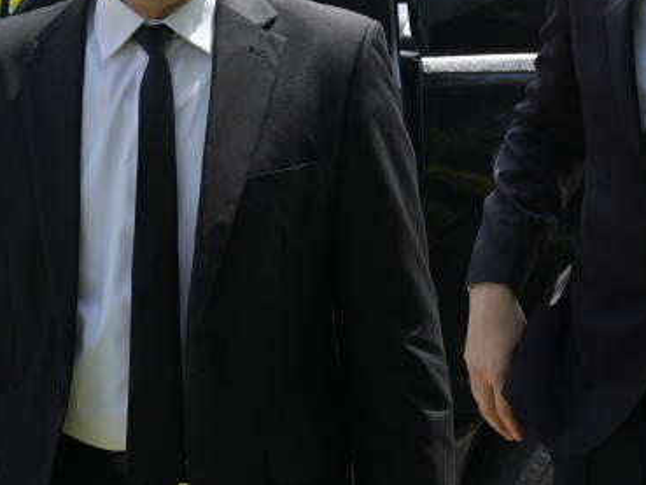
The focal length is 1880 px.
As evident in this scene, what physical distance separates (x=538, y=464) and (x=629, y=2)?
140 cm

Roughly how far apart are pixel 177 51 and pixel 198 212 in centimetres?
21

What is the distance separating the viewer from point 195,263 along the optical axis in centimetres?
210

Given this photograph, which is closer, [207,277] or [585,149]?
[207,277]

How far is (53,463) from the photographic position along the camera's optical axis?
212 cm

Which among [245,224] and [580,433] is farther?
[580,433]

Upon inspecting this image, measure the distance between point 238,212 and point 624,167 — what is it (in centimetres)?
64

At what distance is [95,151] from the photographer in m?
2.16

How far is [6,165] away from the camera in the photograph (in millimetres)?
2166

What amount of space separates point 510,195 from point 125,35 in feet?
2.66

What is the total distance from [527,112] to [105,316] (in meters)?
0.92

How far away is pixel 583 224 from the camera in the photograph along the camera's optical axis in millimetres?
2641

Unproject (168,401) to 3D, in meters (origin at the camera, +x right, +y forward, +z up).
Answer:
(-0.17, 2.12, -0.18)

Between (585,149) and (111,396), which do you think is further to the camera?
(585,149)

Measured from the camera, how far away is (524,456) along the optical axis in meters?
3.71

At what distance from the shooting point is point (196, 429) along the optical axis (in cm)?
211

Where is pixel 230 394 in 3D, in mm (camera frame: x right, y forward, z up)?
(-105, 2122, -172)

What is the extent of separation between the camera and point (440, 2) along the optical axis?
374 centimetres

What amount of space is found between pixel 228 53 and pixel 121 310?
0.32 meters

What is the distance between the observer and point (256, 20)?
2225 millimetres

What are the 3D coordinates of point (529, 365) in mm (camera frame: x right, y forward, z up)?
(295, 2697, -175)
